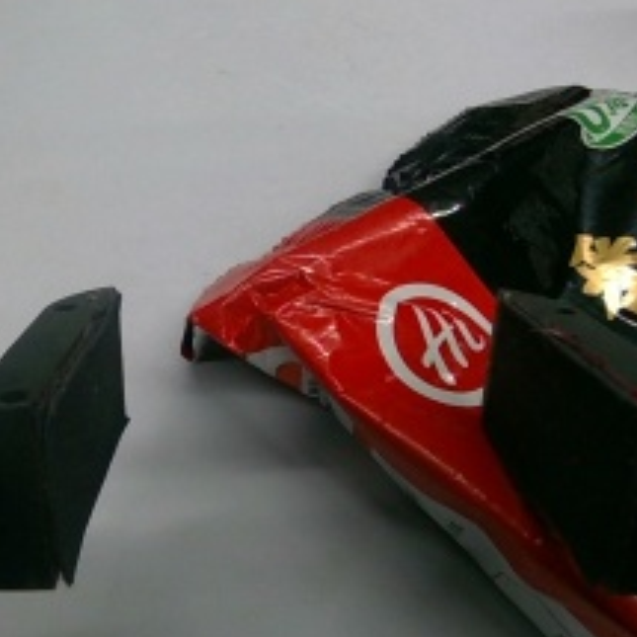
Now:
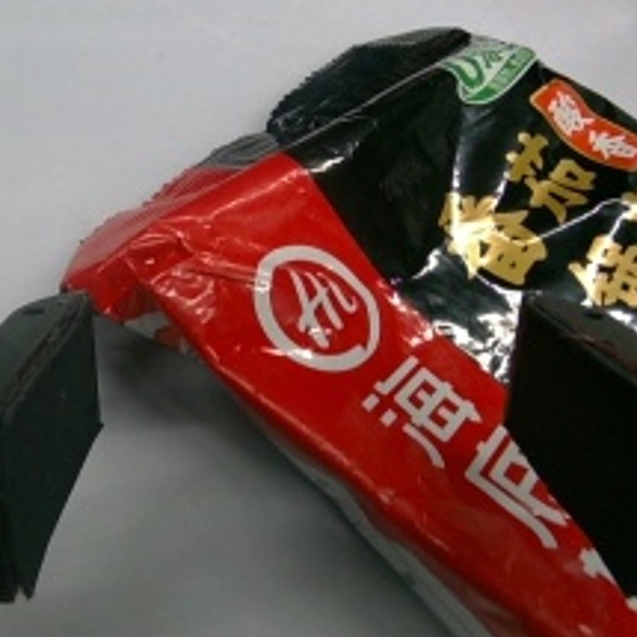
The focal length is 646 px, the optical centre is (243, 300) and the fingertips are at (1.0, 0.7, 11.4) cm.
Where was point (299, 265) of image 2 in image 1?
[423, 301]
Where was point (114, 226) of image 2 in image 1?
[236, 272]
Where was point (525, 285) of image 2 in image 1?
out of view
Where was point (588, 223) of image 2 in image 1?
out of view
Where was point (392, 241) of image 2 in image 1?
[520, 281]
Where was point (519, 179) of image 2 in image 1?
out of view
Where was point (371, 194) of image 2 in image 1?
[495, 234]
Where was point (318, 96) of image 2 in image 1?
[434, 152]
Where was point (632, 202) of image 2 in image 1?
out of view
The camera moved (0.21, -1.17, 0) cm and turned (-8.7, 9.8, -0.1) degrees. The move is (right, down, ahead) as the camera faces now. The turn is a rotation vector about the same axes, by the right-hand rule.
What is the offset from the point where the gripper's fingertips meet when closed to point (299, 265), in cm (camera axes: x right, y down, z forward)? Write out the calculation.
Match in image 1: (423, 301)
Lens distortion: small
Corrected for the turn = (423, 301) rotated by (8.7, -9.8, 0.1) degrees = (309, 204)
Shift in y = 204 − 265 = -61 px
Pixels from centre = 204 − 300 = -96 px
Depth = (focal length × move down − pixels from centre × move ahead) / shift = (646 × (-1.17) − (-96) × 0) / (-61) = (-755.82 − 0) / (-61) = -755.82 / (-61) = 12.4 cm
Right of the camera = (x − centre x) × depth / focal length = (299 − 243) × 12.4 / 646 = 1.1 cm
Down from the camera = (y − centre y) × depth / focal length = (265 − 300) × 12.4 / 646 = -0.7 cm
From the fingertips = (right, down, depth) − fingertips = (1.1, -0.7, 12.4) − (1.0, 0.7, 11.4) = (0.1, -1.4, 1.0) cm
Between the fingers? maybe
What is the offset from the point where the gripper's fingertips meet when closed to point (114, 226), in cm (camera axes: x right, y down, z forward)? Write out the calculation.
Match in image 1: (236, 272)
Lens distortion: small
Corrected for the turn = (236, 272) rotated by (8.7, -9.8, 0.1) degrees = (123, 171)
Shift in y = 171 − 226 = -55 px
Pixels from centre = 171 − 300 = -129 px
Depth = (focal length × move down − pixels from centre × move ahead) / shift = (646 × (-1.17) − (-129) × 0) / (-55) = (-755.82 − 0) / (-55) = -755.82 / (-55) = 13.7 cm
Right of the camera = (x − centre x) × depth / focal length = (114 − 243) × 13.7 / 646 = -2.7 cm
Down from the camera = (y − centre y) × depth / focal length = (226 − 300) × 13.7 / 646 = -1.6 cm
From the fingertips = (right, down, depth) − fingertips = (-2.7, -1.6, 13.7) − (1.0, 0.7, 11.4) = (-3.7, -2.3, 2.3) cm
Between the fingers? no
